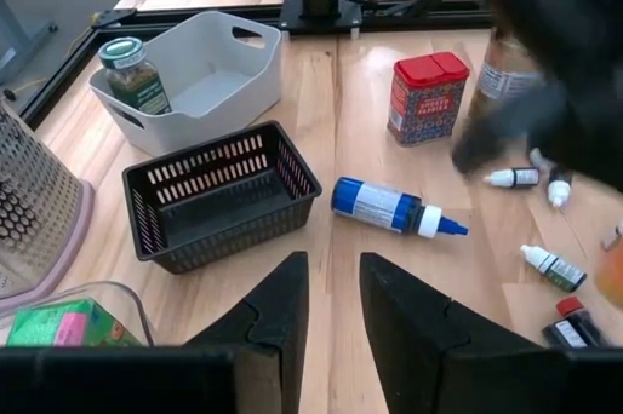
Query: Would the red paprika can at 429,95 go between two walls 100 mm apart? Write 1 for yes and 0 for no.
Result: 1
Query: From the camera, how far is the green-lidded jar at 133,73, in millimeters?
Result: About 411 mm from the camera.
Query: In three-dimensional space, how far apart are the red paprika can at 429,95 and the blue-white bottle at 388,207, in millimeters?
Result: That's roughly 133 mm.
